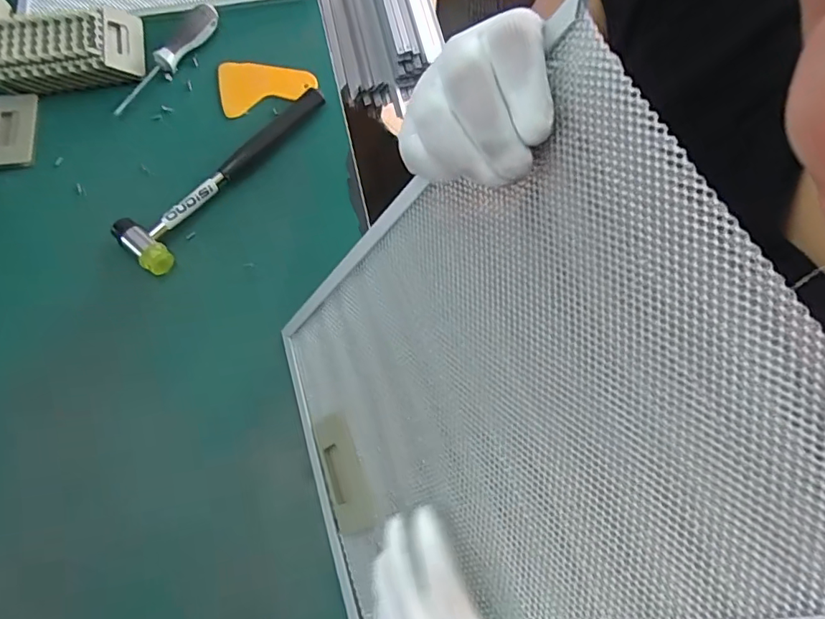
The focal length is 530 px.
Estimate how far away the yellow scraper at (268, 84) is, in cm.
57.6
